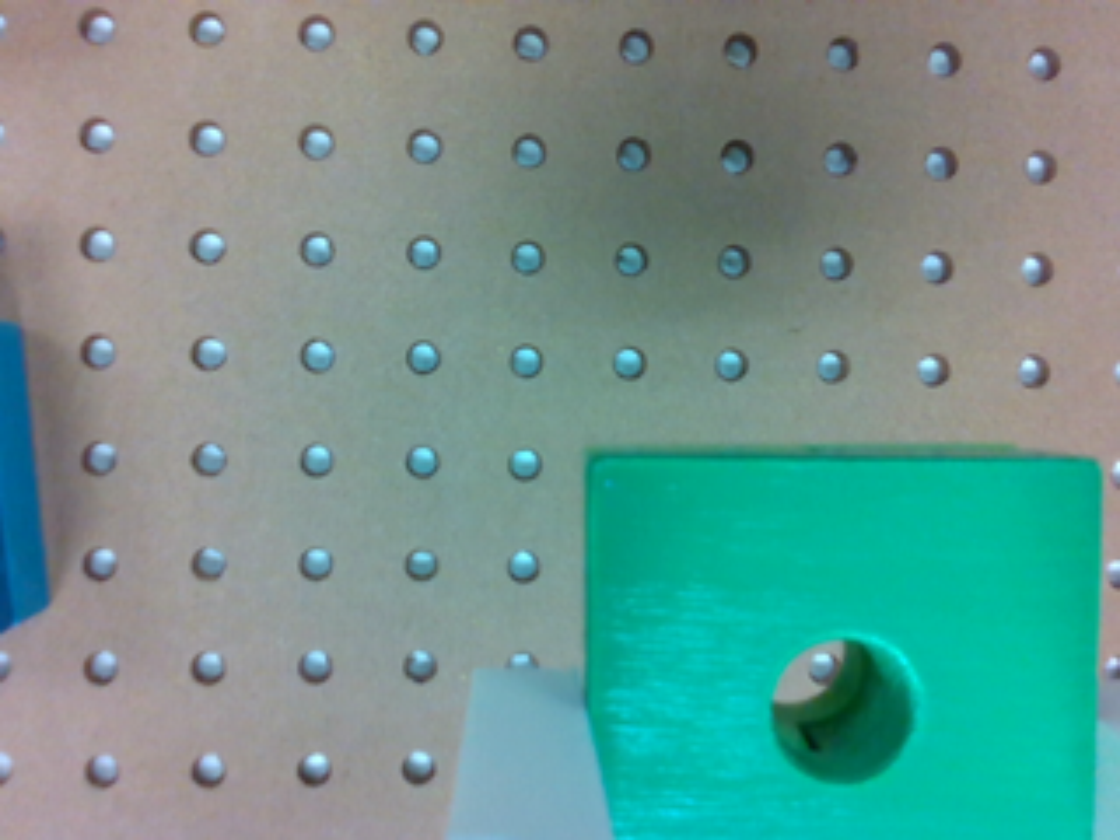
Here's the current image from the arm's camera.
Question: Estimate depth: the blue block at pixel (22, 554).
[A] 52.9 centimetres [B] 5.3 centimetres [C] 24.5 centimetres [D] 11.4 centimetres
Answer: C

